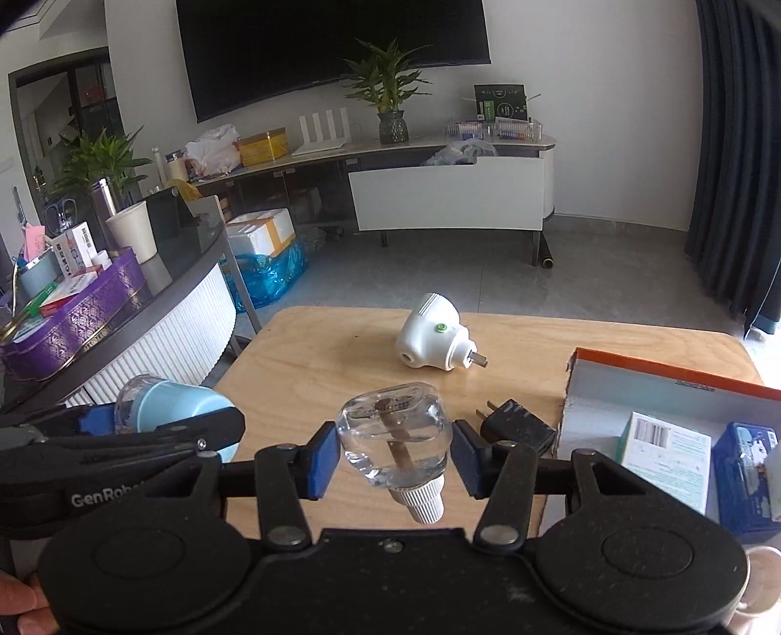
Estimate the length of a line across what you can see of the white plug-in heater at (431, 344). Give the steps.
Real size: about 6.0 cm
Edges: (403, 362), (463, 325)
Size in pixels = sqrt((463 - 403)^2 + (362 - 325)^2) = 70 px
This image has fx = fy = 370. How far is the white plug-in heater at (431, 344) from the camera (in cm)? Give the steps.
Distance = focal length * real size / size in pixels = 370 * 6.0 / 70 = 31.7 cm
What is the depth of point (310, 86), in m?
1.20
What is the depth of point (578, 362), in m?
0.25
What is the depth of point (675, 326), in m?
0.84
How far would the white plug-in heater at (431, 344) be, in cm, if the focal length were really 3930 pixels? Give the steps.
Distance = focal length * real size / size in pixels = 3930 * 6.0 / 70 = 336.9 cm
